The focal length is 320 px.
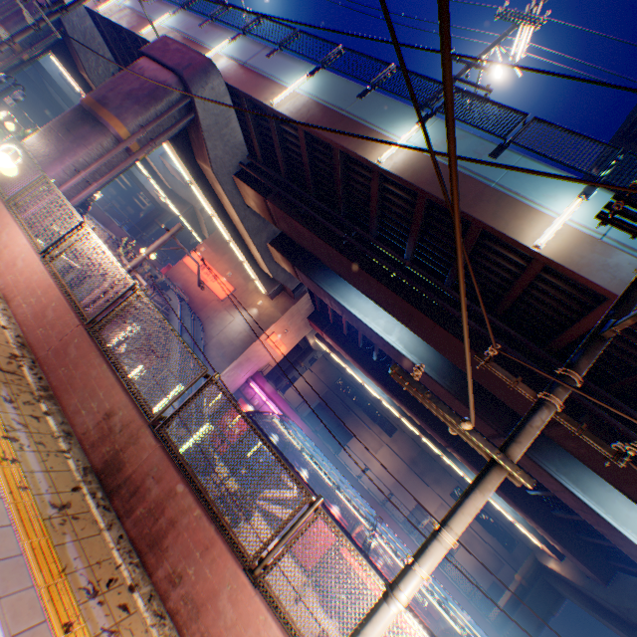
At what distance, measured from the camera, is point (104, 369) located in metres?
5.56

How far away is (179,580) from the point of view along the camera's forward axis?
410 centimetres

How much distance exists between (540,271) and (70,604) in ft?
34.9

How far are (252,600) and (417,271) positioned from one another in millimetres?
10108

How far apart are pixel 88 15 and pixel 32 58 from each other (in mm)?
4073

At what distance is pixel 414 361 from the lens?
52.1 ft

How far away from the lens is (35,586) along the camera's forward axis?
3098 mm

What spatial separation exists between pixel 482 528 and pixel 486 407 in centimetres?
3476

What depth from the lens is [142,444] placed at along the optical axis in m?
4.91

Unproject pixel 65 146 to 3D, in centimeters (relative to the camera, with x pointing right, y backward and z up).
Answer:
(-920, -1156, 623)

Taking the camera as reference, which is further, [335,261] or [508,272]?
[335,261]

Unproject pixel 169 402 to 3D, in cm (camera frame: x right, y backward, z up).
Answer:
(-238, -509, -134)

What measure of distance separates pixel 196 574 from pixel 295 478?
1693mm

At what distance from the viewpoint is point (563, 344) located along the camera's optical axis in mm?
8992

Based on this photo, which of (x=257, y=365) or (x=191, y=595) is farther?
(x=257, y=365)

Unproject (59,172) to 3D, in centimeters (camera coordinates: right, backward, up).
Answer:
(-916, -1126, 515)

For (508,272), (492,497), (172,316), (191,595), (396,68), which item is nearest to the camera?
(191,595)

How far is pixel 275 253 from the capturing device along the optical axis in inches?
821

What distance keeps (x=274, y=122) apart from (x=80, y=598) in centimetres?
1375

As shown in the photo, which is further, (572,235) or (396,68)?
(396,68)

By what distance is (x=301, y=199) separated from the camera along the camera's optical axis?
46.6ft

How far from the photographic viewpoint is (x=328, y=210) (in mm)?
13219

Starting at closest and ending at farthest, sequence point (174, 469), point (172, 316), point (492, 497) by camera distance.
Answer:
point (174, 469) < point (172, 316) < point (492, 497)
